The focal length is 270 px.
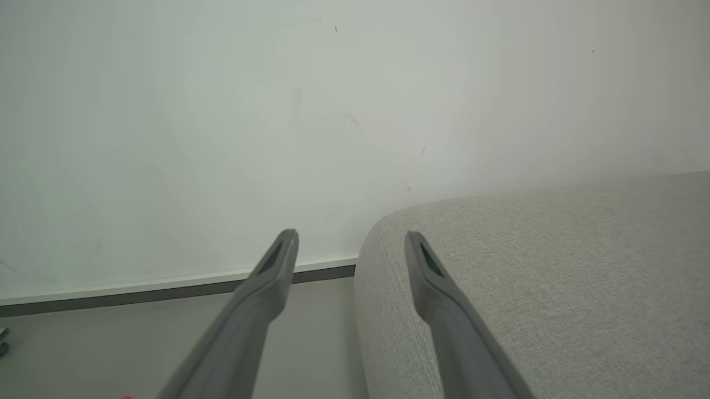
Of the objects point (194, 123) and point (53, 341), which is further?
point (53, 341)

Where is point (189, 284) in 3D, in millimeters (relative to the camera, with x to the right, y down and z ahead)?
(-439, 167, 720)

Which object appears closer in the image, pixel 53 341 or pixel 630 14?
pixel 630 14

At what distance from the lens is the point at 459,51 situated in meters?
0.526

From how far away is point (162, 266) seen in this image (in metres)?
0.694

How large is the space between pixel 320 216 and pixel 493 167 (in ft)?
1.460

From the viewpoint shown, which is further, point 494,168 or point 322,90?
point 494,168

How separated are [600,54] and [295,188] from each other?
722mm

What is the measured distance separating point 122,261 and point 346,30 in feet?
2.451

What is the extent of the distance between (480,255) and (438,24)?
45.2 cm

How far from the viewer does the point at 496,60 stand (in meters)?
0.540

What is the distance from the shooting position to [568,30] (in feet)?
1.714

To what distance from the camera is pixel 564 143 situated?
65.3cm

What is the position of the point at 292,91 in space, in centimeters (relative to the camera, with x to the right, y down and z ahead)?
(-12.2, -25.2, 52.7)

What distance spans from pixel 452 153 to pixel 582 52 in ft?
1.081

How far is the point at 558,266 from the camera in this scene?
0.863 feet

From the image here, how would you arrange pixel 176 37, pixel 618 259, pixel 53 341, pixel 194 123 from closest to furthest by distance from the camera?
pixel 618 259 < pixel 176 37 < pixel 194 123 < pixel 53 341

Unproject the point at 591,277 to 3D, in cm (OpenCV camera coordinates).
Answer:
(22.0, 5.2, 24.5)

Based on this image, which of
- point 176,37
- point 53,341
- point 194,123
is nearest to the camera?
point 176,37

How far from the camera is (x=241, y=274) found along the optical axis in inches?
28.41

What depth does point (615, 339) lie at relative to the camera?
19.5 centimetres

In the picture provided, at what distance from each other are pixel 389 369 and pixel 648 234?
312 millimetres

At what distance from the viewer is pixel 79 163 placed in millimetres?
539
